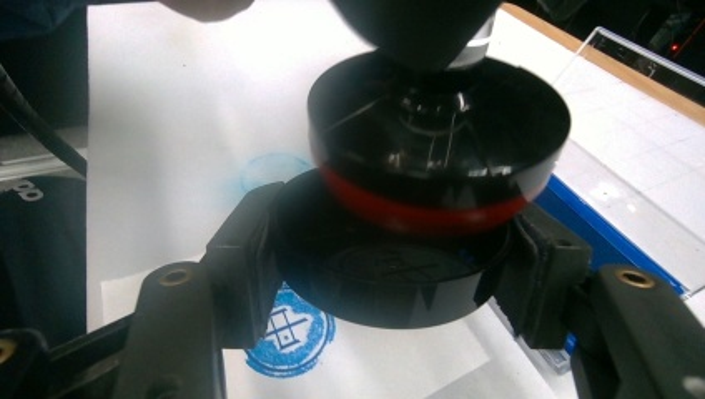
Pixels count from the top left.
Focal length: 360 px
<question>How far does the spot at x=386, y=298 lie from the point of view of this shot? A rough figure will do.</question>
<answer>Depth: 67 mm.</answer>
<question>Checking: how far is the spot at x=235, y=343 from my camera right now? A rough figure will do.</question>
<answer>That's 73 mm.</answer>
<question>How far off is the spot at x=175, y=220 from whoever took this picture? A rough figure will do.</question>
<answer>Maybe 197 mm.</answer>
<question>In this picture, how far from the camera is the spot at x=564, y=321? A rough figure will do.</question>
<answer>The camera is 72 mm from the spot at x=564, y=321.</answer>
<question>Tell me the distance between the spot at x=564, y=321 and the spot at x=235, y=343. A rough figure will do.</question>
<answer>It comes to 66 mm.</answer>
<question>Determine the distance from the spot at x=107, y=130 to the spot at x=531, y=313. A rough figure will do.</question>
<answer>That's roughly 270 mm.</answer>
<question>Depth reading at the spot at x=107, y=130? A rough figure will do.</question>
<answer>The camera is 240 mm from the spot at x=107, y=130.</answer>
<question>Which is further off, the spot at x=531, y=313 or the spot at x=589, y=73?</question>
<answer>The more distant is the spot at x=589, y=73.</answer>
